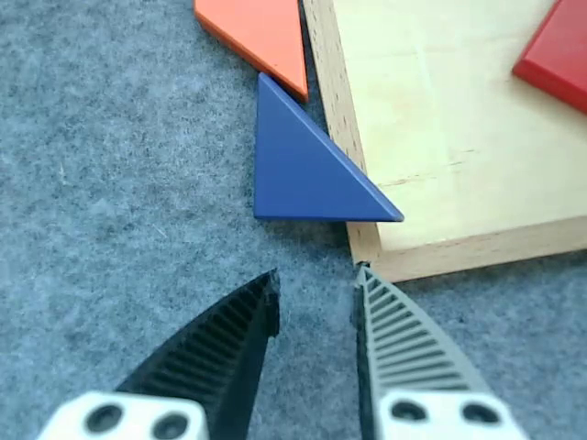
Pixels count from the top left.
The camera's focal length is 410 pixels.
I want to know how far the spot at [177, 318] is from the spot at [466, 178]. In cm, please.
10.4
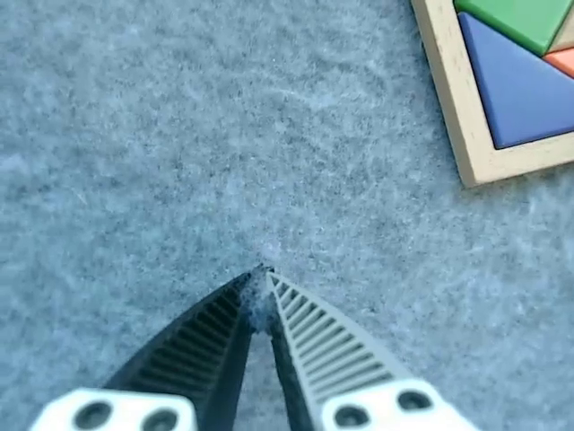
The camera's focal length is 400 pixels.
I want to know how far the spot at [42, 330] is from the spot at [99, 197]. In cm, please.
4.6
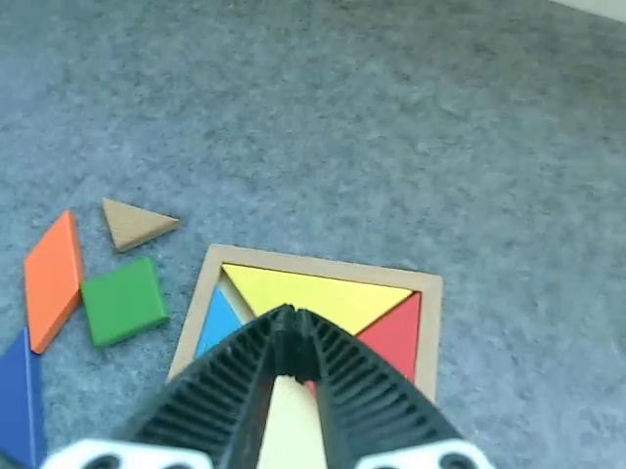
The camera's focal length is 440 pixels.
I want to know how far the spot at [373, 155] is from the spot at [312, 93]. In cm, please.
6.1
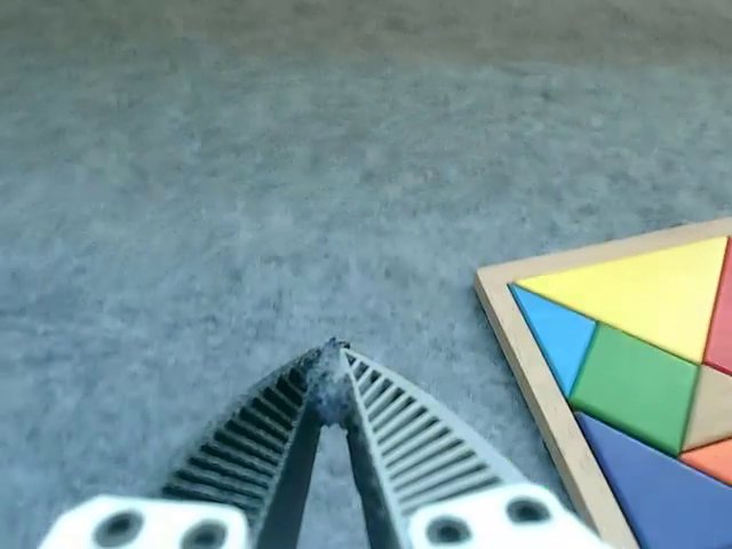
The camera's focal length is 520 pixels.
I want to know how far the spot at [610, 112] is from the spot at [657, 375]. In cm, please.
16.3
